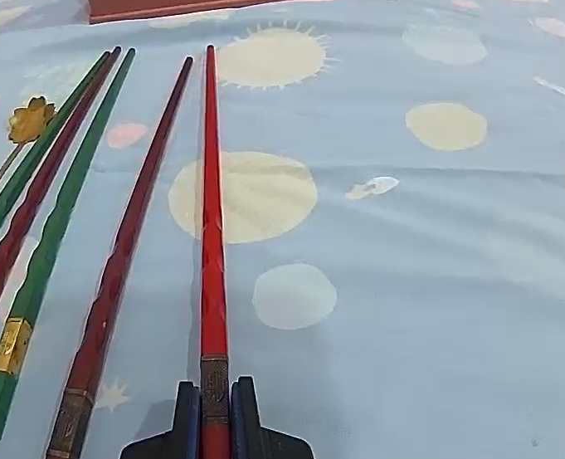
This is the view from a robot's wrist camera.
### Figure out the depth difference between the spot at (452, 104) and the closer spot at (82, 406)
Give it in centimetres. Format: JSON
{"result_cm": 9.7}

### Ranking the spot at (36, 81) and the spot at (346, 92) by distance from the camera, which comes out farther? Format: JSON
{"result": "spot at (36, 81)"}

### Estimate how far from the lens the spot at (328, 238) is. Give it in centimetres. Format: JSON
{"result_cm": 16.6}

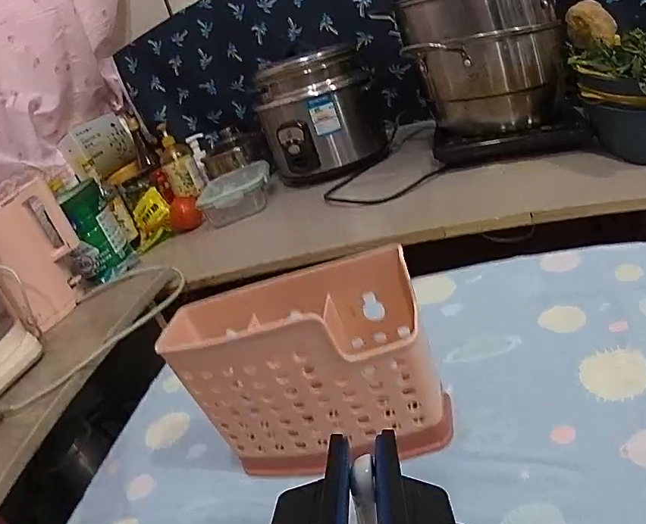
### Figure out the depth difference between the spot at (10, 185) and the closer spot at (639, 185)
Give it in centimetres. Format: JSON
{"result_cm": 34.7}

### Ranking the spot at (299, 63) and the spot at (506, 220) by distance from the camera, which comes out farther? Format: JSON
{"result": "spot at (299, 63)"}

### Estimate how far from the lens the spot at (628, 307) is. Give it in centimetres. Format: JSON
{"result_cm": 38.2}

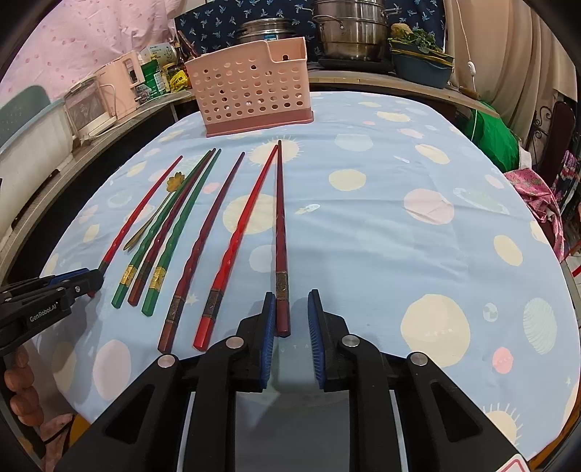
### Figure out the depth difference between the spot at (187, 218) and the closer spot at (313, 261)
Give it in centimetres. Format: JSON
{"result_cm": 4.9}

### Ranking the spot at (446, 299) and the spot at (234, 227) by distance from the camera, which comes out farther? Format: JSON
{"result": "spot at (234, 227)"}

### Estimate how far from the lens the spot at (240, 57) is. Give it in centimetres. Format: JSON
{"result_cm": 23.1}

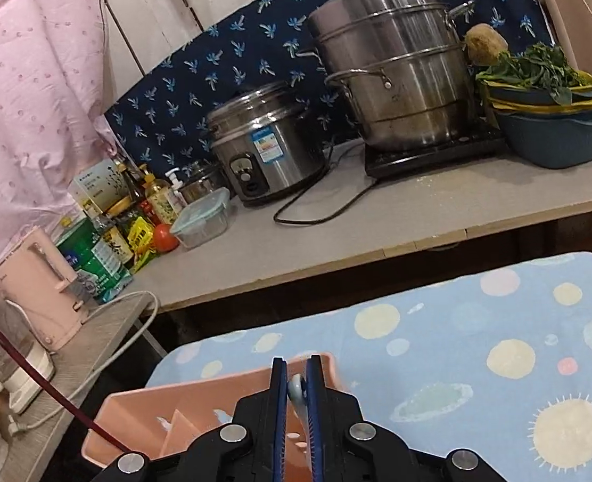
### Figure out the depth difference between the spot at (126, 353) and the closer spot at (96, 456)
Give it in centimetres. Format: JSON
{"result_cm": 43.1}

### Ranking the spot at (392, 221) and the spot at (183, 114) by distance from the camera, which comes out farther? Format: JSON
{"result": "spot at (183, 114)"}

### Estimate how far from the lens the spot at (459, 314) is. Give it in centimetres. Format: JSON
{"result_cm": 31.5}

